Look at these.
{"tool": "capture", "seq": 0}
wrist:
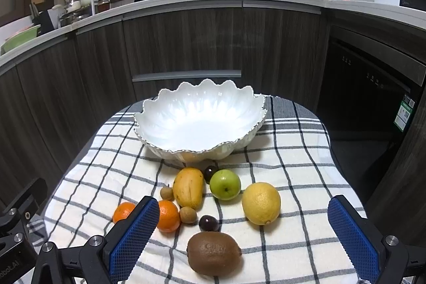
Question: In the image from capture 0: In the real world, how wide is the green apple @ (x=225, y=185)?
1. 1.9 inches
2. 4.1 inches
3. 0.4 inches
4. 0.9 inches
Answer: 1

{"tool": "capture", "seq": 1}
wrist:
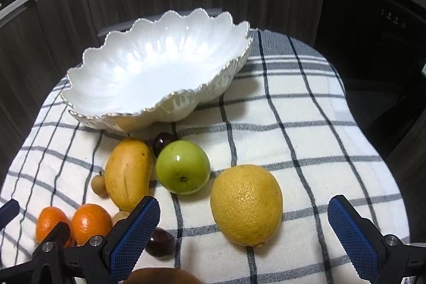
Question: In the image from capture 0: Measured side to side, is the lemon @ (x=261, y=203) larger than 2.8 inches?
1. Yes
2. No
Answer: 2

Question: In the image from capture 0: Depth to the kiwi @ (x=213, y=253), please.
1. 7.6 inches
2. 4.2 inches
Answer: 1

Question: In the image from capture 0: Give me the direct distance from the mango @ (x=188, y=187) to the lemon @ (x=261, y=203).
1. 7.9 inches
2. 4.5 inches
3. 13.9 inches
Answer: 2

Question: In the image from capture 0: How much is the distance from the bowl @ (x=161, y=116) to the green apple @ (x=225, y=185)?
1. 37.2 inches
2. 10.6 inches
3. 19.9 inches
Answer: 2

